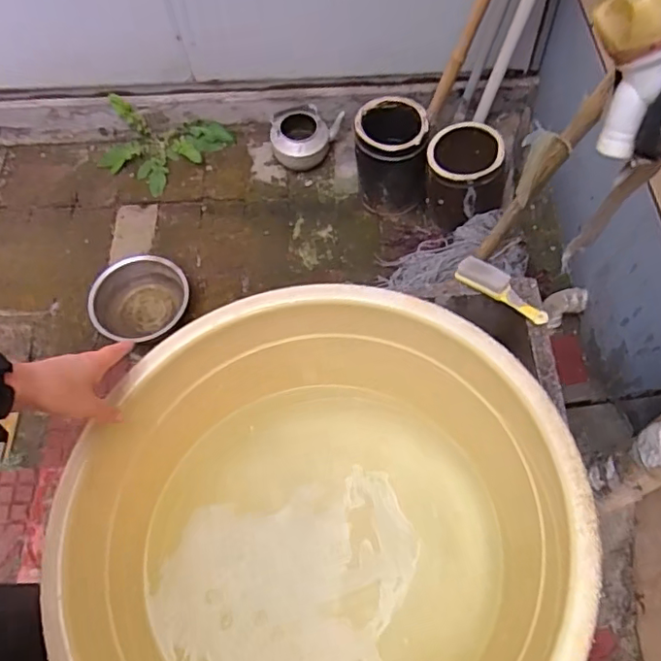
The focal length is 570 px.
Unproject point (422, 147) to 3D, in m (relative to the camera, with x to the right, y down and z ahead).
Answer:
(0.214, -0.419, 1.327)

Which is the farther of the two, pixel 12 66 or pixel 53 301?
pixel 12 66

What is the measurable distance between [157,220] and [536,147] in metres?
1.056

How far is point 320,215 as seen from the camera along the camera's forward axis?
152.1 centimetres

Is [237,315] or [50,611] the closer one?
[50,611]

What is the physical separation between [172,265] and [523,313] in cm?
90.1

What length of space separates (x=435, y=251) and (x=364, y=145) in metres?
0.299

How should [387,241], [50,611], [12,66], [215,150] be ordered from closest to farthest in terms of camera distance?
[50,611]
[387,241]
[215,150]
[12,66]

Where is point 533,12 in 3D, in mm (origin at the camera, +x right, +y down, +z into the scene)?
(485, -754, 1384)

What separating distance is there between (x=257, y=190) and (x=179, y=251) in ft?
0.922

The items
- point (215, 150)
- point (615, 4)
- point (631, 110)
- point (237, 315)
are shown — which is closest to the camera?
point (615, 4)

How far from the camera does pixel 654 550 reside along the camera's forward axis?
92.7 centimetres

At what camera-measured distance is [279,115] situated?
161.5cm

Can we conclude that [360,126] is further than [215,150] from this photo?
No

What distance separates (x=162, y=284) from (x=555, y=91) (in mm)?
1160

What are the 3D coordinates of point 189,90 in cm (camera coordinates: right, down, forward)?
(-37.5, -64.0, 158.3)

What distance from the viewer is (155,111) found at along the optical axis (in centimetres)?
164.4

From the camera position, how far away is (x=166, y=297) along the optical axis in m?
1.421

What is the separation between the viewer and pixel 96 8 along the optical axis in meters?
1.692

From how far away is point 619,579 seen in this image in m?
0.993

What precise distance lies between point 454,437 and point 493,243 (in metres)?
0.456

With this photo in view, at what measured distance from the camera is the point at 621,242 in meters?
1.079

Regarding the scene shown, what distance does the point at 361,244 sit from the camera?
148.2cm
